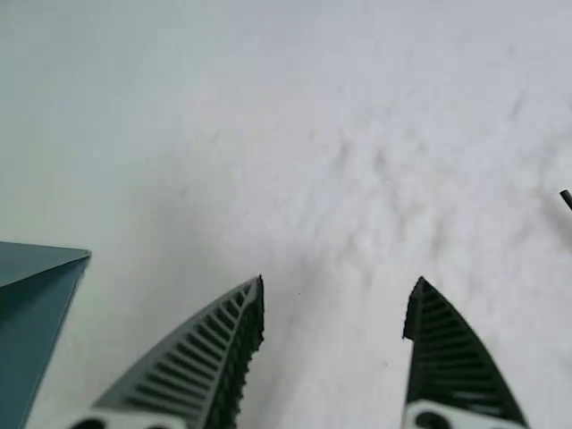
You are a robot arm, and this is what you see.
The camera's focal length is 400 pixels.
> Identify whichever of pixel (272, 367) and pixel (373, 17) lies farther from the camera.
That's pixel (373, 17).
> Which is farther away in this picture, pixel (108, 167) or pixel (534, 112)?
Pixel (108, 167) is further.
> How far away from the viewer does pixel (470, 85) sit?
9.0 inches.
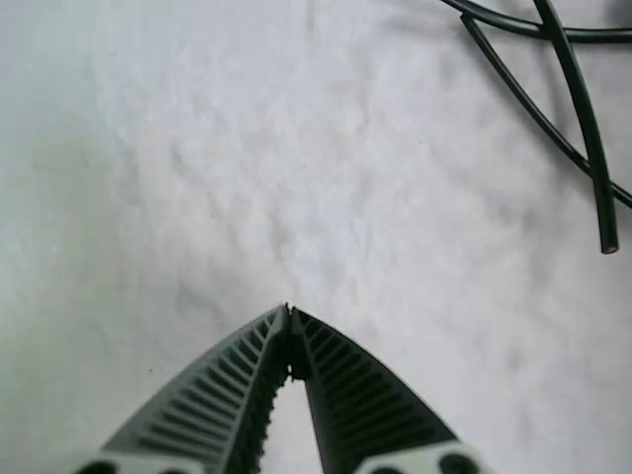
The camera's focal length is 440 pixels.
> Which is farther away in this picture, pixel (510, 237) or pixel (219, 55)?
Pixel (219, 55) is further.
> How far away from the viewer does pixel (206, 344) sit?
6.9 inches.
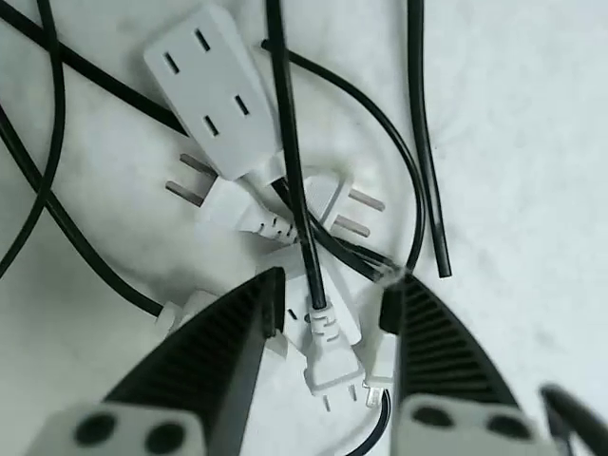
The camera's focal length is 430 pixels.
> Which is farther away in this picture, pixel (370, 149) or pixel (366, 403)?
Pixel (366, 403) is further.
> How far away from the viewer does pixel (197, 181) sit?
6.7 inches.
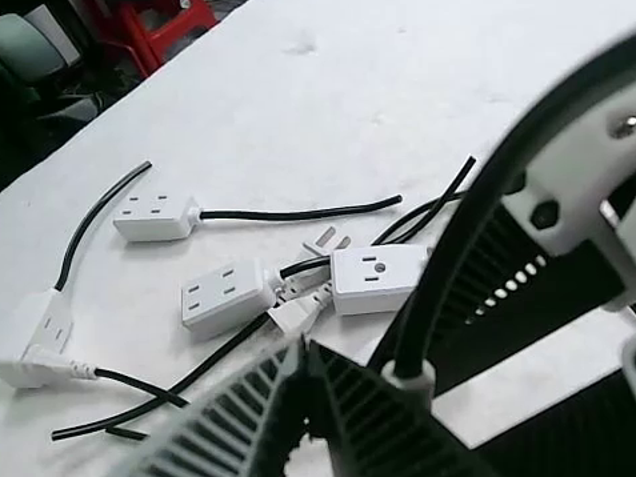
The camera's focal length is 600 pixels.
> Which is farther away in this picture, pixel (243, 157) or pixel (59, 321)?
Pixel (243, 157) is further.
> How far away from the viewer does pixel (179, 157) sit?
17.9 inches.
